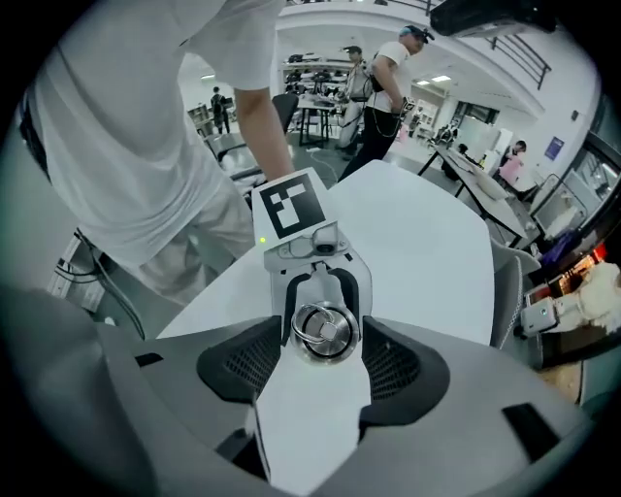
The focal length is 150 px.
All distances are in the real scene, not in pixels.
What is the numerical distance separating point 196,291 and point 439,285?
651 millimetres

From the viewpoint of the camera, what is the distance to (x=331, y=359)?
0.107 m

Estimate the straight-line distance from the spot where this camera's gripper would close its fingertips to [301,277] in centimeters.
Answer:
6.3

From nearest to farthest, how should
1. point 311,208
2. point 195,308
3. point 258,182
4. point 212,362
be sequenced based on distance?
point 212,362
point 311,208
point 195,308
point 258,182

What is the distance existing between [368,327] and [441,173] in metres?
3.597

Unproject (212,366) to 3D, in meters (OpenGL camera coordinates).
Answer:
(-0.040, -0.047, -0.040)

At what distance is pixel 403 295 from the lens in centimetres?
25.1

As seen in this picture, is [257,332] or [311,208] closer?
[257,332]

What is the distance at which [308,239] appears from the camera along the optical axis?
0.156 m

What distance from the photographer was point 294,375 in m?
0.178

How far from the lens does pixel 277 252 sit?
162mm

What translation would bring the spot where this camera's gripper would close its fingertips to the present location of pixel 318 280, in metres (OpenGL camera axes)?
(0.011, -0.010, -0.160)

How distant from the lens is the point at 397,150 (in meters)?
2.410

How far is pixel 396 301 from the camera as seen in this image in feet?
0.805

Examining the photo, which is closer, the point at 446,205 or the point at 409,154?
the point at 446,205

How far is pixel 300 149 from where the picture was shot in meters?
2.099

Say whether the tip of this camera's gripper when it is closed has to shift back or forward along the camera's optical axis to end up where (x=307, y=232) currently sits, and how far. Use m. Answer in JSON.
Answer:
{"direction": "forward", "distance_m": 0.034}

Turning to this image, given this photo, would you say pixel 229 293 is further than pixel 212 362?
Yes

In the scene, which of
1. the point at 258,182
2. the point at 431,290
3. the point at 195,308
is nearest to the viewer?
the point at 195,308

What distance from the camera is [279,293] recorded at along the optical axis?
0.158 meters

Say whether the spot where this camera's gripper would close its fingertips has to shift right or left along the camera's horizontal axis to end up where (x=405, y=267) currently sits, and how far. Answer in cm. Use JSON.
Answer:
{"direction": "right", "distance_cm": 19.6}

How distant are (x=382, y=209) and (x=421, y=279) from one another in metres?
0.210

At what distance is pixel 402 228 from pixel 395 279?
14.8 centimetres

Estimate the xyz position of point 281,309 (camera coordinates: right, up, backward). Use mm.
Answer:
(-39, -71, -155)

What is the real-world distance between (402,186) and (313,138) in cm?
261.2

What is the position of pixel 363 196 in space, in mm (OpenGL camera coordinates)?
(137, 145, -407)

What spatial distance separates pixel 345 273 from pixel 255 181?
89.8cm
